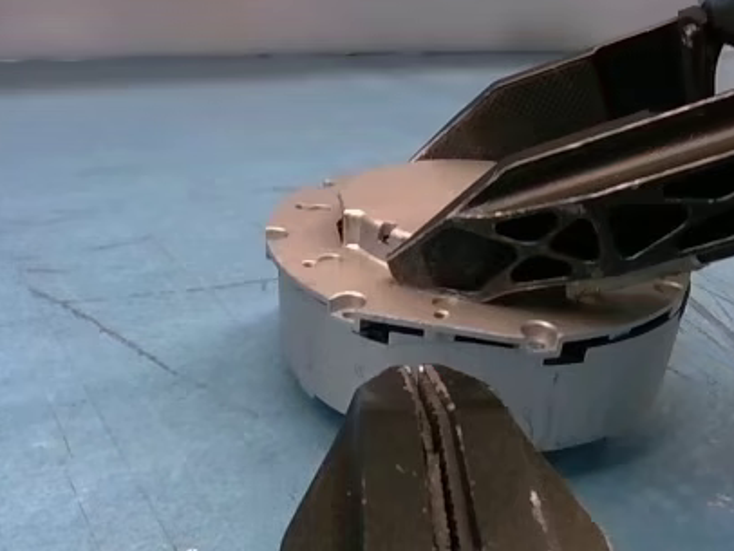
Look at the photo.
Q1. Camera distance of the grey housing near (x=479, y=360)?
A1. 5.2in

Q2. which one is more distant pixel (x=707, y=4) or pixel (x=223, y=302)
A2. pixel (x=223, y=302)

Q3. Determine whether pixel (x=123, y=515) is positioned at a distance of less than 3in from the camera.
A3. nope

Q4. Which is the more faraway one, pixel (x=244, y=409) or pixel (x=228, y=259)?
A4. pixel (x=228, y=259)

